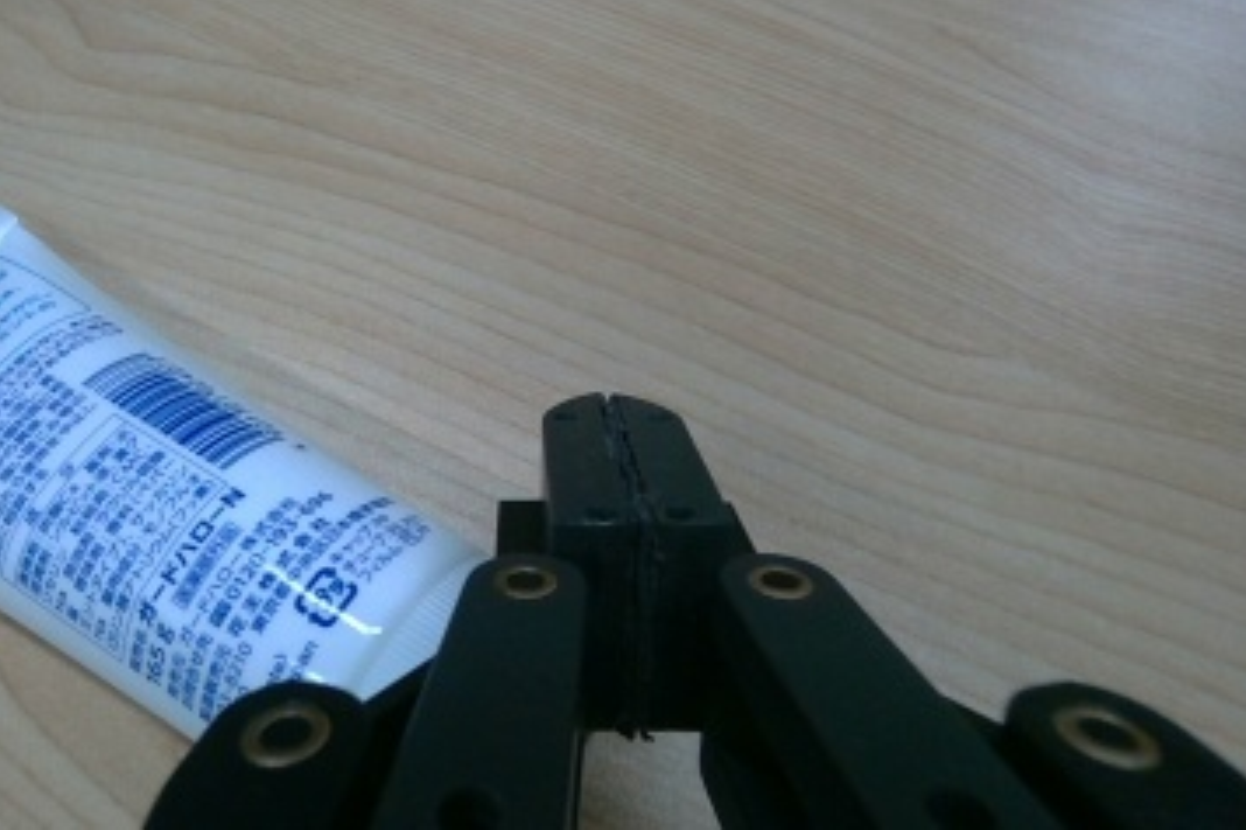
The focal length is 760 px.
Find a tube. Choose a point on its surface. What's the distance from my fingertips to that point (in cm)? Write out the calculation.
Where the fingertips would meet: at (601, 454), depth ≈ 11.2 cm
Tube: at (26, 439), depth ≈ 11.7 cm
Ahead = object depth − fingertip depth = 11.7 − 11.2 = 0.5 cm
Right of the fingertips ≈ -8.9 cm
Down from the fingertips ≈ -0.2 cm
Distance = √(ahead² + right² + down²) = √(0.5² + (-8.9)² + (-0.2)²) = 8.9 cm
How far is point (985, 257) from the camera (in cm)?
16.4
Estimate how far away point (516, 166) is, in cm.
17.2
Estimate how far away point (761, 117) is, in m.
0.181
